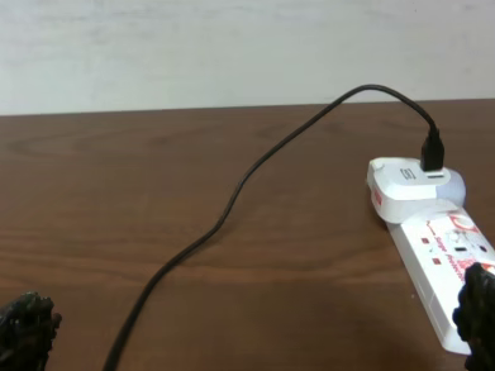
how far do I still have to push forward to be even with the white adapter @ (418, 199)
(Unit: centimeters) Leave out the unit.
21.0
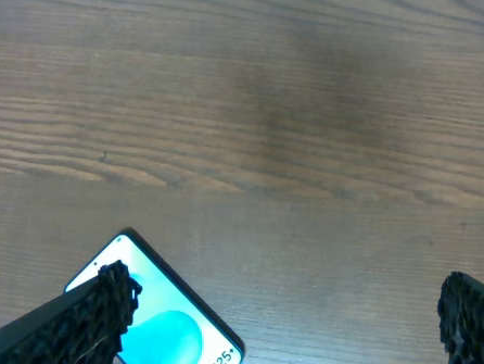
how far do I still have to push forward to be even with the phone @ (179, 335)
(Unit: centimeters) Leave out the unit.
13.5
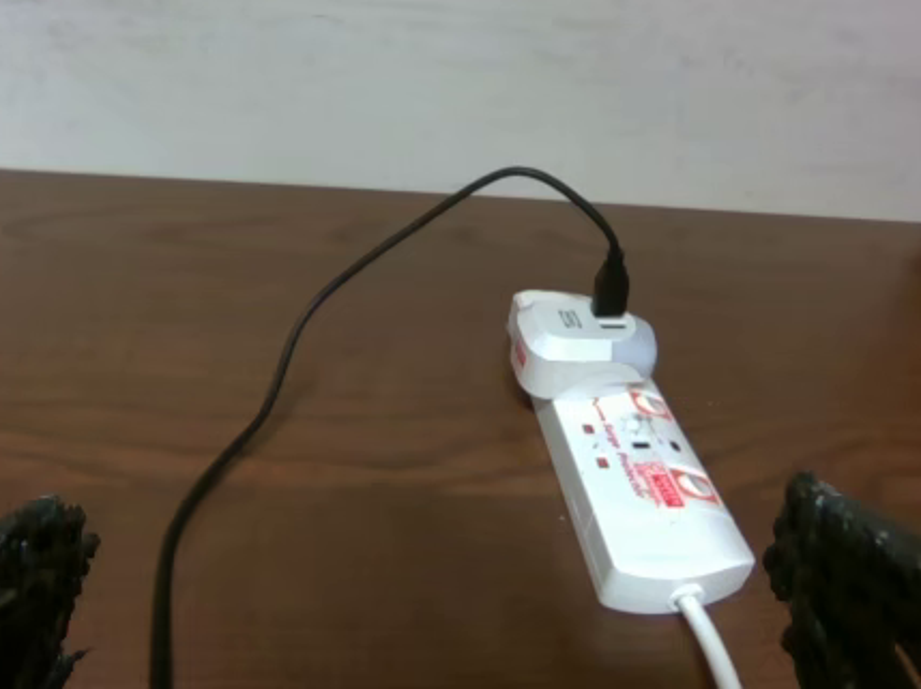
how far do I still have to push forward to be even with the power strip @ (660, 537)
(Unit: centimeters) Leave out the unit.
14.0
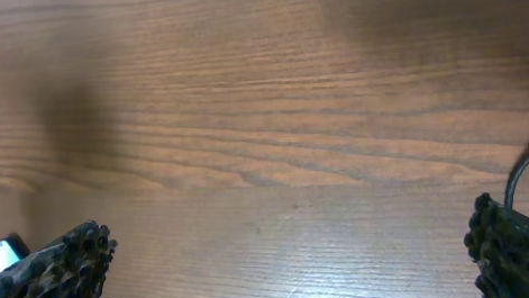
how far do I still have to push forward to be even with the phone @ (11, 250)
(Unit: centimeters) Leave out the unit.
20.7
